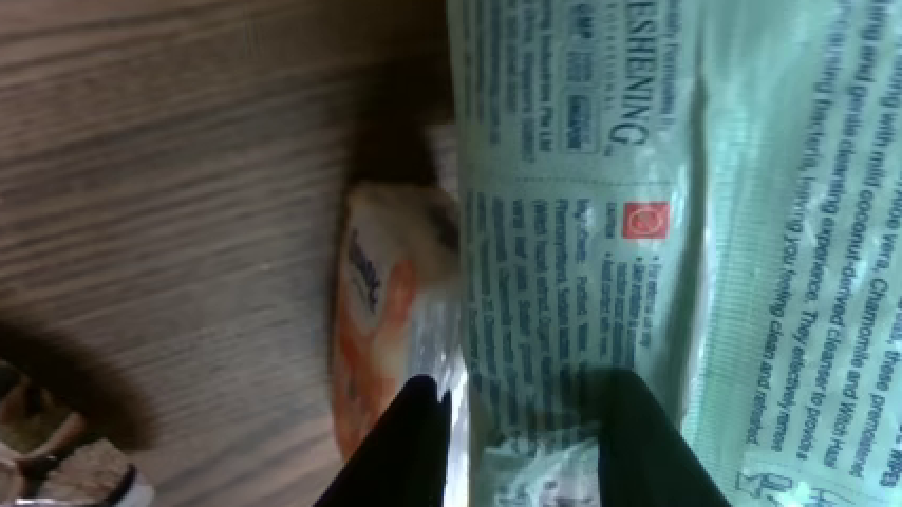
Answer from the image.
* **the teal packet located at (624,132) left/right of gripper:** Right
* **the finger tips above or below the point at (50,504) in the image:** Above
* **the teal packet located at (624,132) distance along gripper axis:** 1.3 centimetres
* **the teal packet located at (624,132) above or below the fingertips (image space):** Above
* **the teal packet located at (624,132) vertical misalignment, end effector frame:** 3.6 centimetres up
